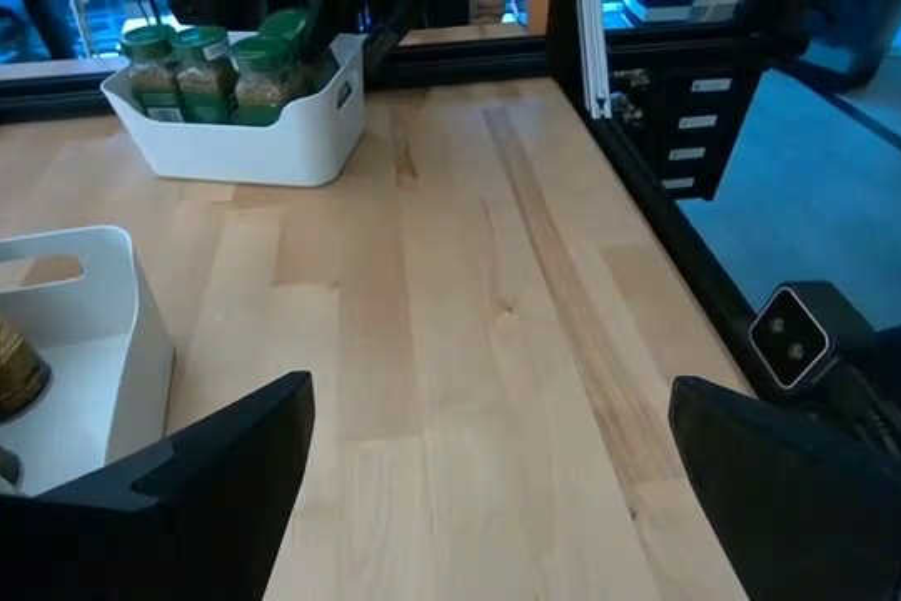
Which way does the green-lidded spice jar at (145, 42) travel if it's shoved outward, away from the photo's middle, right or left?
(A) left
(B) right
(A)

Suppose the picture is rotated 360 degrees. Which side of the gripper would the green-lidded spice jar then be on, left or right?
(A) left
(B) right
(A)

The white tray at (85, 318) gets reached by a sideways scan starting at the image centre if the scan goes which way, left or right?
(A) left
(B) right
(A)

